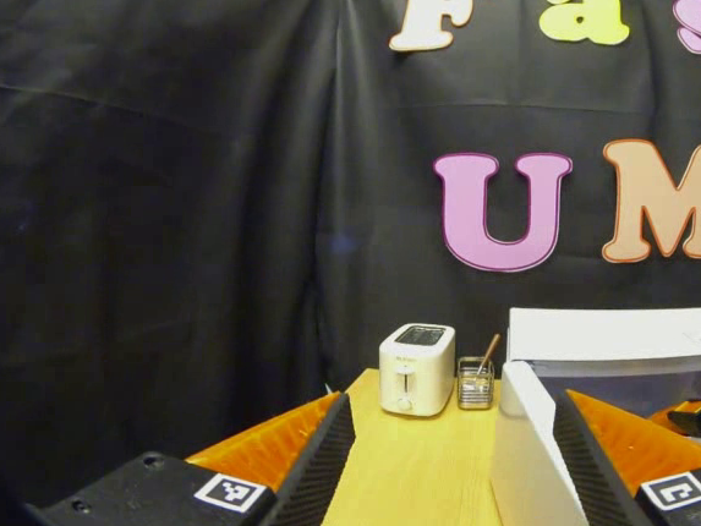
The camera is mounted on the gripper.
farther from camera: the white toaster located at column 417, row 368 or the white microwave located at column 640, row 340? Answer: white toaster
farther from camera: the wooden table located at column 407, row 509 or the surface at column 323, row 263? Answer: surface at column 323, row 263
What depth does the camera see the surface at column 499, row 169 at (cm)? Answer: 77.3
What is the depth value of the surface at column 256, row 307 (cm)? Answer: 80.3
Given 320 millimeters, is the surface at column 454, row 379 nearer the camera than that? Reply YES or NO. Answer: NO
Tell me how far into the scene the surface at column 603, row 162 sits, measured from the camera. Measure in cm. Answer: 66.5
